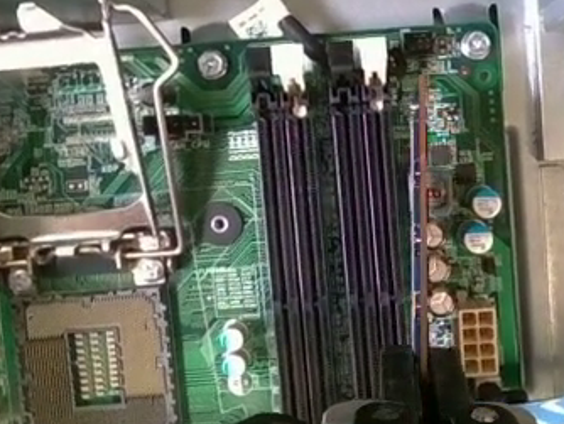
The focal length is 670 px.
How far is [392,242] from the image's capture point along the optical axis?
17.6cm

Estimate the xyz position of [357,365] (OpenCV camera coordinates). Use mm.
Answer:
(21, 41, 181)

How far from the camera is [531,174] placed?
186mm

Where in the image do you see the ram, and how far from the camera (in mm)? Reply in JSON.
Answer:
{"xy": [419, 227], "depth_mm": 175}

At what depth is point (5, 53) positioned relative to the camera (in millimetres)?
165

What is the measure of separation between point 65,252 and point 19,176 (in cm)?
2.5

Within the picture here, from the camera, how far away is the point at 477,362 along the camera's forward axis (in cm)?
17.2

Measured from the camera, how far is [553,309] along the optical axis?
19.2cm

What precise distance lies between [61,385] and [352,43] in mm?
122

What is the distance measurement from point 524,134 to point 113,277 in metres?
0.122

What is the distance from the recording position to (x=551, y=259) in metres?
0.190

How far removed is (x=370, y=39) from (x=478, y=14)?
42 mm

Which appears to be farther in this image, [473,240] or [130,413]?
[130,413]

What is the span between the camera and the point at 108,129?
0.617ft

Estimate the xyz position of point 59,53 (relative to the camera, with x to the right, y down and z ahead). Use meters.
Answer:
(-0.052, -0.038, 0.165)

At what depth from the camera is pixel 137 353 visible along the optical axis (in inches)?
7.53
